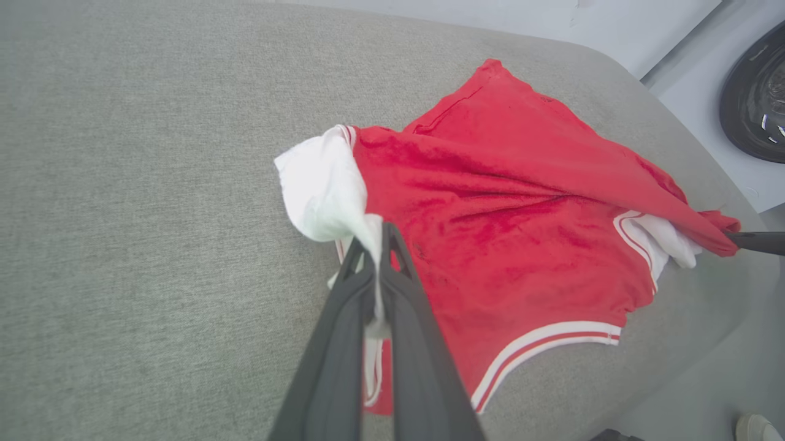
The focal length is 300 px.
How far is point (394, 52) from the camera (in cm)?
34.1
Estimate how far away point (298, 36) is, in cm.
31.3
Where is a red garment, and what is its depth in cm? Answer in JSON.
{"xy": [503, 185], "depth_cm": 24.4}
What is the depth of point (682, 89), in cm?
95.8
